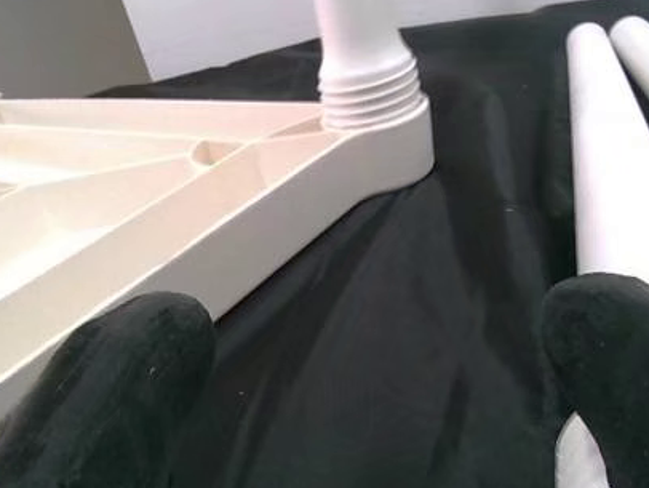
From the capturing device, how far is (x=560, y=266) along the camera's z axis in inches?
7.84

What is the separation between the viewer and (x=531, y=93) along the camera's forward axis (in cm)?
33.5

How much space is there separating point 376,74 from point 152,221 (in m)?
0.103

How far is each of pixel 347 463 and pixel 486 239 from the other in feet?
0.336

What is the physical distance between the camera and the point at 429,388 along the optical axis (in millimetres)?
171

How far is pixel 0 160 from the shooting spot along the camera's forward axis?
43.1cm

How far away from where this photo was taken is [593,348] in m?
0.086

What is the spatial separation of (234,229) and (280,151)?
6.7cm

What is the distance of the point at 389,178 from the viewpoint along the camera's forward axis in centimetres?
27.2

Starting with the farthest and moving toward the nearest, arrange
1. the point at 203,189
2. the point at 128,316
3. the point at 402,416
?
the point at 203,189, the point at 402,416, the point at 128,316

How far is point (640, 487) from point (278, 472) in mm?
103

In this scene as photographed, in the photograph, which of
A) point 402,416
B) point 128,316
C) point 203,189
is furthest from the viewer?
point 203,189

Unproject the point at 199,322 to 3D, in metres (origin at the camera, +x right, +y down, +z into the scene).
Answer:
(-0.018, 0.011, 0.094)

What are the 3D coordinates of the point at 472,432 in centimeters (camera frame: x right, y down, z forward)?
(3.5, 4.5, 15.5)

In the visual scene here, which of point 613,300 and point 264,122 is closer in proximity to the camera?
point 613,300

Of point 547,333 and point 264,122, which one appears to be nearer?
point 547,333

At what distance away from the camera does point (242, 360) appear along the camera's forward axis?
200 millimetres

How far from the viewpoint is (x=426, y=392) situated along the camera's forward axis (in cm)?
17.0

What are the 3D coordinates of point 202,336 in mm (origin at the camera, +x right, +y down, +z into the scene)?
(-18, 13, 94)

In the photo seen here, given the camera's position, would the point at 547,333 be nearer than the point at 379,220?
Yes

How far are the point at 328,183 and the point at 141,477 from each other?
0.613 feet

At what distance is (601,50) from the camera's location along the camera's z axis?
309mm

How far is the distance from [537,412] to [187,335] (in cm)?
10.0
